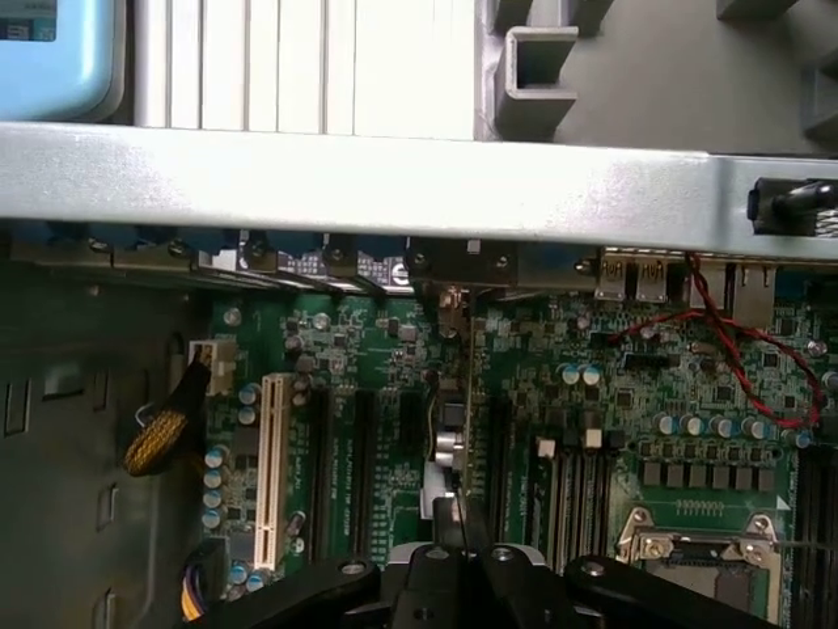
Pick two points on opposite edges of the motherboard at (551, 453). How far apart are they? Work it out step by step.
True size ≈ 27.6 cm
Opposite edges: (205, 437), (799, 465)
Size in pixels = √((799 − 205)² + (465 − 437)²) = 595 px
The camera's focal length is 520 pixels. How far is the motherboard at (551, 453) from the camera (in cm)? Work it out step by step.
Distance = focal length × true size / size in pixels = 520 × 27.6 / 595 = 24.1 cm
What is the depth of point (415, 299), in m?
0.239
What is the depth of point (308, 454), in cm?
23.9
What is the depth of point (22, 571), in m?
0.143
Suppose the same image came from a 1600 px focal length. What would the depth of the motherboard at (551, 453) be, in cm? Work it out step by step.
Distance = focal length × true size / size in pixels = 1600 × 27.6 / 595 = 74.2 cm
